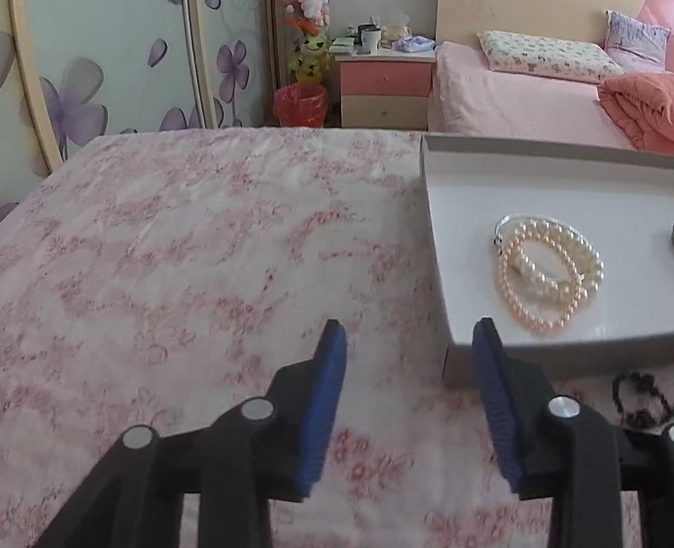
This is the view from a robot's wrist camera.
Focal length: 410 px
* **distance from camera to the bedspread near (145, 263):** 267 mm.
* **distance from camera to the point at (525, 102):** 1230 mm.
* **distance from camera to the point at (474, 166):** 313 mm.
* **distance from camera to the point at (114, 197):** 338 mm.
